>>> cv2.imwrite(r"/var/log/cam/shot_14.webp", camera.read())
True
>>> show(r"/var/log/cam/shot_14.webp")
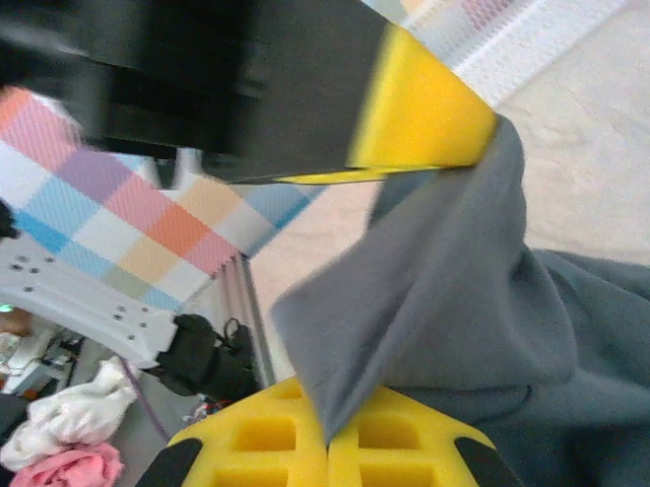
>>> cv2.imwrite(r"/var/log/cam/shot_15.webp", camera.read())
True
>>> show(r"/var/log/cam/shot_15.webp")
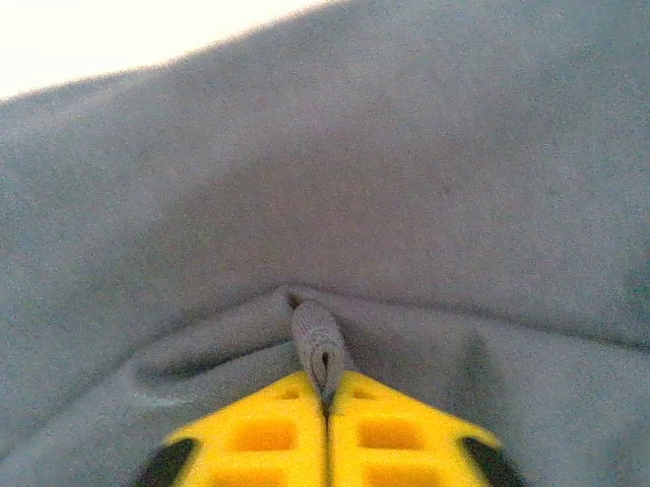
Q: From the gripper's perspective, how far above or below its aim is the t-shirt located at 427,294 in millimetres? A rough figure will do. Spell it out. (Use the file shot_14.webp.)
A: up twenty-seven millimetres
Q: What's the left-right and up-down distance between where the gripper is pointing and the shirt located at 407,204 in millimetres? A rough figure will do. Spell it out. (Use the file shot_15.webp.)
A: right twenty-three millimetres, up thirty-two millimetres
